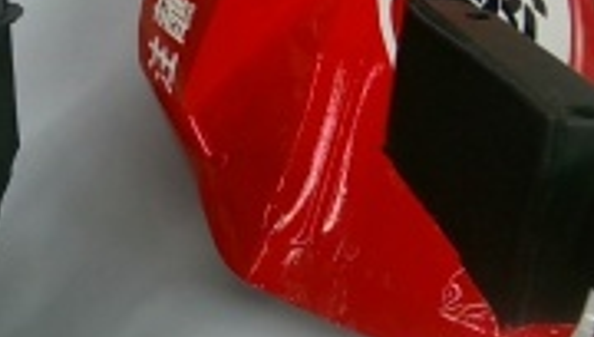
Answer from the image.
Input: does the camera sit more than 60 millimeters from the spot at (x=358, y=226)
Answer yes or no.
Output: Yes.
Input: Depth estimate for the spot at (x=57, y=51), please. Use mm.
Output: 124
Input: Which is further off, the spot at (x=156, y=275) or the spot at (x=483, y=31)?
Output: spot at (x=156, y=275)
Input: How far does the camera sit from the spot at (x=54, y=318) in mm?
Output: 113
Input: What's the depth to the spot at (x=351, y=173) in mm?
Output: 127
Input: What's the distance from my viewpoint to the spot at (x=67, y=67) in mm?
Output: 124
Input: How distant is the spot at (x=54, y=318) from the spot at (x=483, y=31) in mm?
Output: 77
